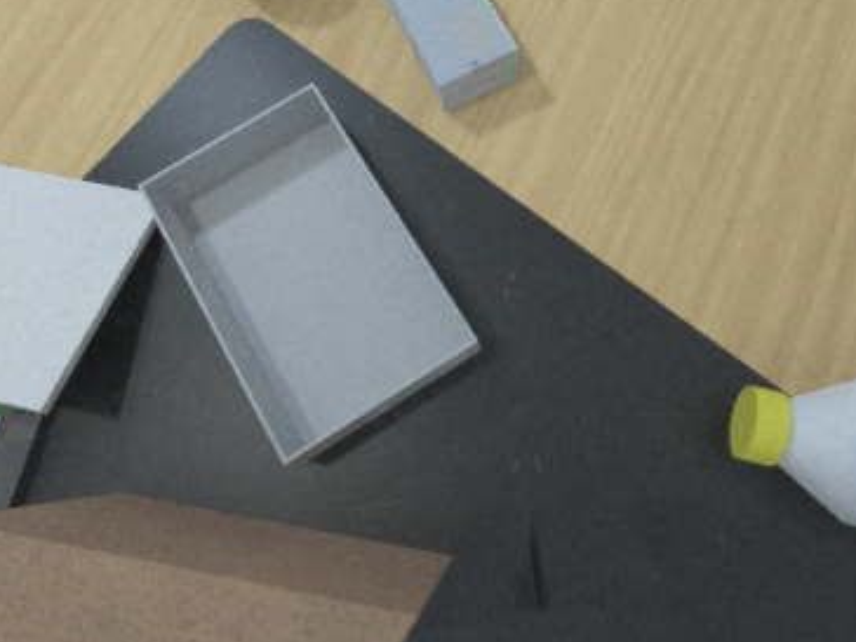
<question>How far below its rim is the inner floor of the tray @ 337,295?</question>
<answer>1.1 inches</answer>
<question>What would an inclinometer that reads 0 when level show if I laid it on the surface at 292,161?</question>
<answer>0°</answer>
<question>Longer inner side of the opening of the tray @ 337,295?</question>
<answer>5.9 inches</answer>
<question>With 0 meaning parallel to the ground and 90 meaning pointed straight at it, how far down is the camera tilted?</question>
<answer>77°</answer>
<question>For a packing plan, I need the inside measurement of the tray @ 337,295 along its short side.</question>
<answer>3.7 inches</answer>
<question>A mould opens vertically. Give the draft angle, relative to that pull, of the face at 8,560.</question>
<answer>90°</answer>
